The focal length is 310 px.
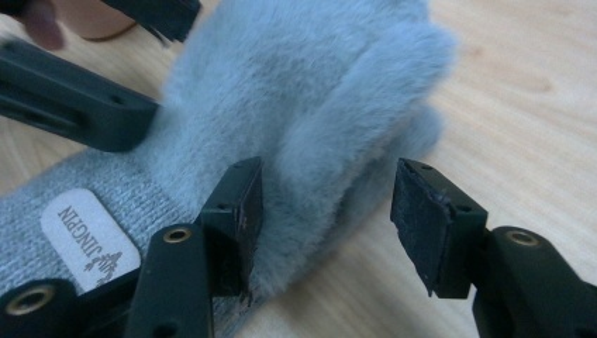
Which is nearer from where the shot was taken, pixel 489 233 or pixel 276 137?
pixel 489 233

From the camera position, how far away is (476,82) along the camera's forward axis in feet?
0.588

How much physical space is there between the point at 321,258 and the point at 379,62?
0.090 m

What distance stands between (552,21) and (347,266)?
20.5 cm

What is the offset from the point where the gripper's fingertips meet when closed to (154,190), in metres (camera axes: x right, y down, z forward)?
(-0.063, 0.002, 0.003)

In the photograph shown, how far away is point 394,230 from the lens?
0.474 ft

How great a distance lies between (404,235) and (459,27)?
0.171 metres

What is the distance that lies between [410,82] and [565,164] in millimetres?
127

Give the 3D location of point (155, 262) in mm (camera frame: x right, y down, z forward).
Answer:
(-28, 18, 59)

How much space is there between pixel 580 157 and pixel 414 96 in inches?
5.23

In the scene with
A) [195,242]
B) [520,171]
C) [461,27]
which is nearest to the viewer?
[195,242]

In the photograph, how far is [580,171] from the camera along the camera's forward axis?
151 mm

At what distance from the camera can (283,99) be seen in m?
0.098

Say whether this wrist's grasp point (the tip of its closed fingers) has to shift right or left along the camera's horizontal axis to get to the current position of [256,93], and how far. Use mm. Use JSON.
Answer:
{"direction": "left", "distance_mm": 22}

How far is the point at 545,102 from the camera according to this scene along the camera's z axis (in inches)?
6.67

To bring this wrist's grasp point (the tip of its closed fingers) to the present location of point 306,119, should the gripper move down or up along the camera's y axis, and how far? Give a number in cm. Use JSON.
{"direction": "up", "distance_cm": 2.2}

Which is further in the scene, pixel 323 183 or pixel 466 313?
pixel 466 313

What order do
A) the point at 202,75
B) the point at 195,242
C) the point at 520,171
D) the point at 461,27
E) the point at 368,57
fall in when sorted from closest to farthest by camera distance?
the point at 195,242, the point at 368,57, the point at 202,75, the point at 520,171, the point at 461,27

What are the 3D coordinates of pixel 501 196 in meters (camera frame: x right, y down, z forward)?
(0.099, 0.014, 0.148)

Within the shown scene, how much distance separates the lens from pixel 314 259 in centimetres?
13.8

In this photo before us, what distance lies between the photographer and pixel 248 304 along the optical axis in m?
0.117

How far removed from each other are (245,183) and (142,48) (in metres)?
0.184

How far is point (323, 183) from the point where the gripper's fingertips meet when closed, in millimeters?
20

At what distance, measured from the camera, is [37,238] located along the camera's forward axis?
0.339ft

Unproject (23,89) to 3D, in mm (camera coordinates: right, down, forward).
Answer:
(-81, -23, 90)

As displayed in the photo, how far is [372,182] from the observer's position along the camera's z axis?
13.2 centimetres

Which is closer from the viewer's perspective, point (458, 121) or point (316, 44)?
point (316, 44)
